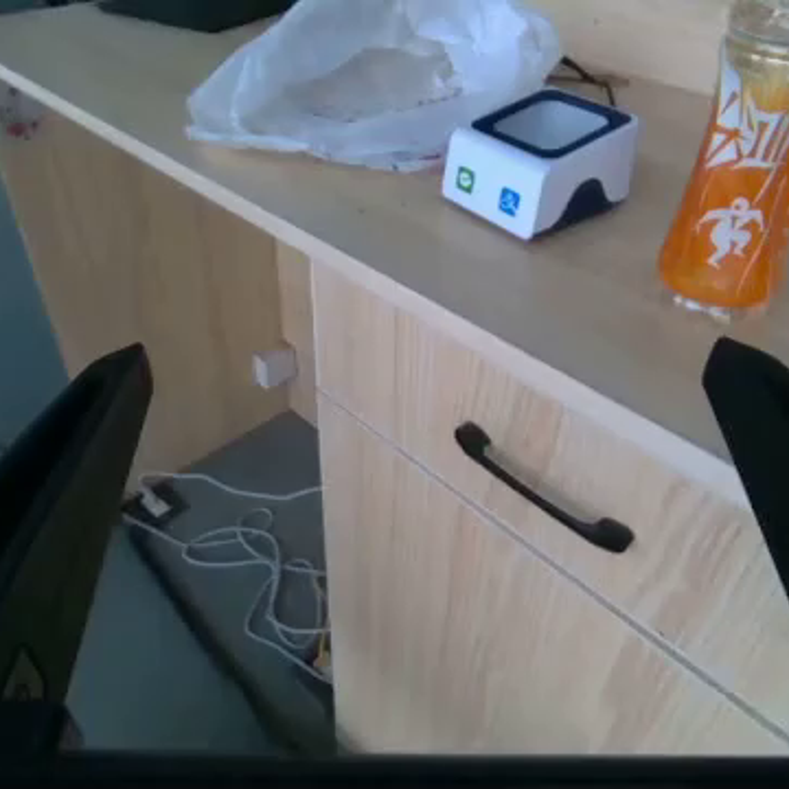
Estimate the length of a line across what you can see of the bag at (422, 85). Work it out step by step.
True size ≈ 31.8 cm
Opposite edges: (202, 85), (542, 85)
Size in the image = 542 − 202 = 340 px
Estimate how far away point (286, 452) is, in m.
1.717
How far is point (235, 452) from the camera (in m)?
1.734
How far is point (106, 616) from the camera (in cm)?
144.3
